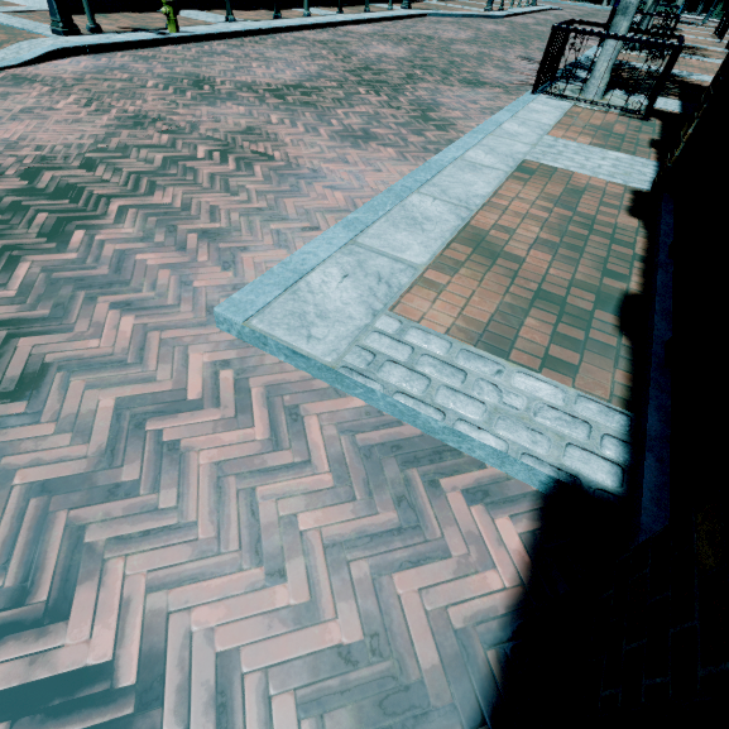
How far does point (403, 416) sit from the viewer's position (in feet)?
7.14

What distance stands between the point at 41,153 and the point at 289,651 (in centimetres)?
529

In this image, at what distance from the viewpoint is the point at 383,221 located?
11.5 feet

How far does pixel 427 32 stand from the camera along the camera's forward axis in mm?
13956

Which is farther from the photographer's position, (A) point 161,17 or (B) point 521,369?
(A) point 161,17

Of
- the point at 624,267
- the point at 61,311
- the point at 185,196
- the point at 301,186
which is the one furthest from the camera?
the point at 301,186

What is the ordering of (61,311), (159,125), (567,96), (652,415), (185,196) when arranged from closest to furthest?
1. (652,415)
2. (61,311)
3. (185,196)
4. (159,125)
5. (567,96)

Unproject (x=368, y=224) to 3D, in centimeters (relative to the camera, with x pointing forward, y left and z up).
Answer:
(343, -3, 119)

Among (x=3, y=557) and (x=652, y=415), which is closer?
(x=3, y=557)

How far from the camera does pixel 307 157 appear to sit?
4.79 meters

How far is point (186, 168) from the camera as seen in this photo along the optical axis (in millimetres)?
4268

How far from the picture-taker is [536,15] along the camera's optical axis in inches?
923

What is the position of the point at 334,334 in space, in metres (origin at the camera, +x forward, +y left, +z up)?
(2.44, 0.18, 0.18)

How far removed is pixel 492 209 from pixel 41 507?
4043 mm

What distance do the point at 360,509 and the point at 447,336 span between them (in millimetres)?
1197

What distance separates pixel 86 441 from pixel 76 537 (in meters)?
0.48

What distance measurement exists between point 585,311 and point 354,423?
1.90 meters

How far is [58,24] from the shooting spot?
7576 mm

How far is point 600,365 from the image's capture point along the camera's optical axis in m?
2.49

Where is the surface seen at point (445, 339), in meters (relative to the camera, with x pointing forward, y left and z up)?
(2.50, -0.50, 0.16)

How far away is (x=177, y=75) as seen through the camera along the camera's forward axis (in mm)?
6956

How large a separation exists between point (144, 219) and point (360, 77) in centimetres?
668

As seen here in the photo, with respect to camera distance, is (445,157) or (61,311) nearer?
(61,311)
